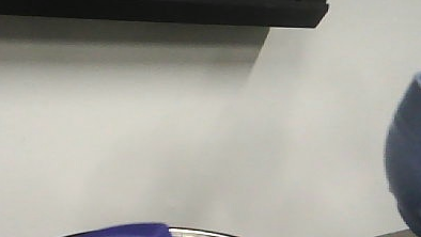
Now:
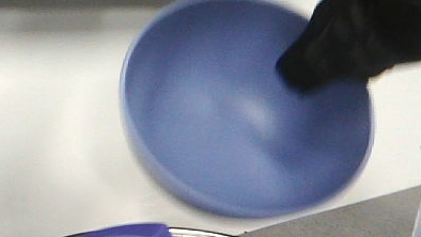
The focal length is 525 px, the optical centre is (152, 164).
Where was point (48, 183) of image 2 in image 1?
[67, 204]
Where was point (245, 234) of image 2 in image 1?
out of view
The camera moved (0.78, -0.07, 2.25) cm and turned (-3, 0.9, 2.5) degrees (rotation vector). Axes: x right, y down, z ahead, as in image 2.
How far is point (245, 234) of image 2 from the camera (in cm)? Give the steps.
Same point in image 1: out of view, so can't triangulate
Estimated depth ≈ 65.7 cm
